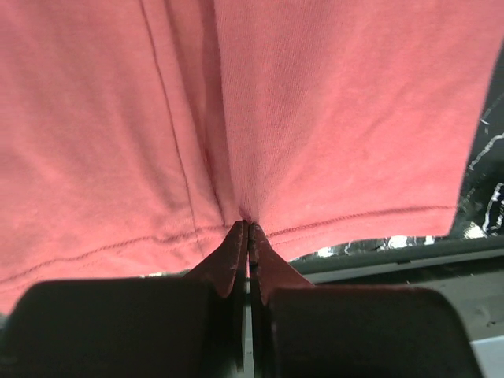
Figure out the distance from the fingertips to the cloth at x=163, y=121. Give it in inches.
Roughly 2.5 inches.
